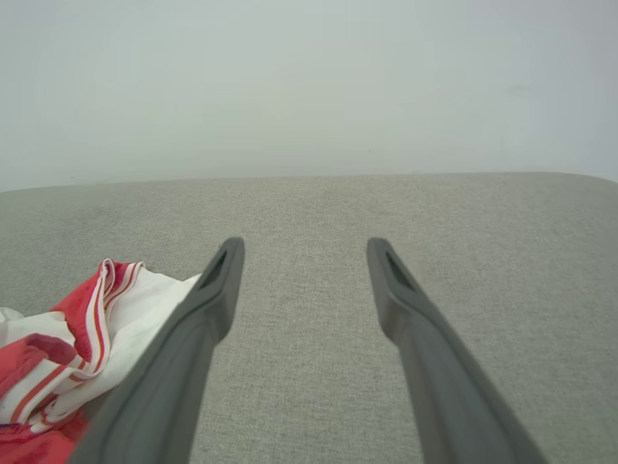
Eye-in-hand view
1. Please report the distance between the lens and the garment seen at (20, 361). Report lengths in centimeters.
About 17 cm.
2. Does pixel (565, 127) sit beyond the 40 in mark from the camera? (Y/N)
N.
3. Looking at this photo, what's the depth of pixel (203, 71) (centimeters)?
53 cm or so.
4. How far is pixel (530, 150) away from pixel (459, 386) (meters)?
Around 0.64 m.
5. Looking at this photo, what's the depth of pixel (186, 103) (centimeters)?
Depth: 56 cm.
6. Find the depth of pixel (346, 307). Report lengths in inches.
10 in.
